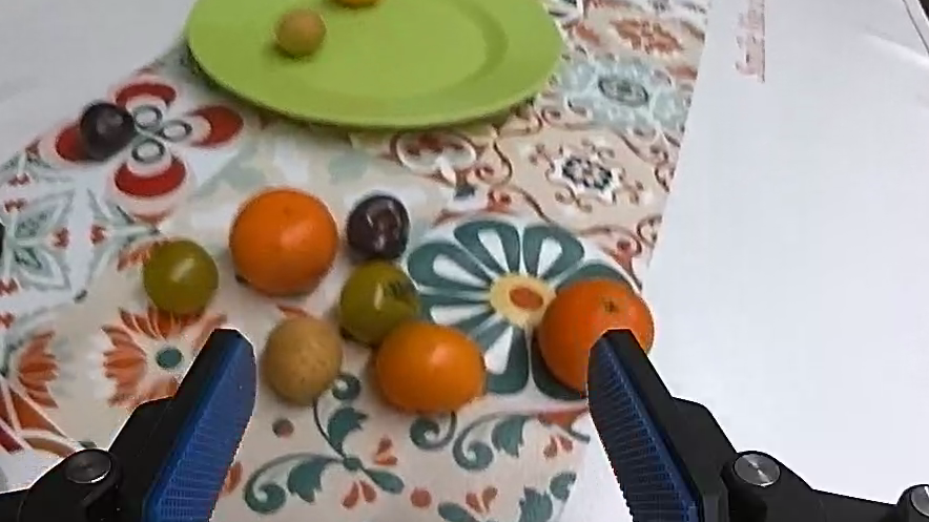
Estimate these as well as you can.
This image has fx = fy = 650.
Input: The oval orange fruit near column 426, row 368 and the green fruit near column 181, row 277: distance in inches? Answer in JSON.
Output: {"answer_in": 3.6}
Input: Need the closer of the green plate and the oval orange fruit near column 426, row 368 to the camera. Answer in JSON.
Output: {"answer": "oval orange fruit"}
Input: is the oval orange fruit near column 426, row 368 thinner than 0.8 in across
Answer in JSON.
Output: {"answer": false}
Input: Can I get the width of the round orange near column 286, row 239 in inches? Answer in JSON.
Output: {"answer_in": 1.5}
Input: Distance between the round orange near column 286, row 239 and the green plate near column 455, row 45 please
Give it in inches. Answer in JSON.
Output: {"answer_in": 8.0}
